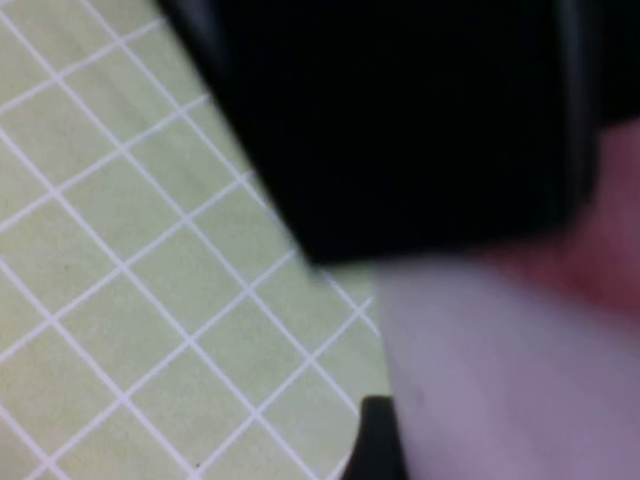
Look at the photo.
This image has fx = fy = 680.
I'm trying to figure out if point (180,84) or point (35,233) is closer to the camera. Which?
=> point (35,233)
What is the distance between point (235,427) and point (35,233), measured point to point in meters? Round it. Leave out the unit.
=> 0.13
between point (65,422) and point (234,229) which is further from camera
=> point (234,229)
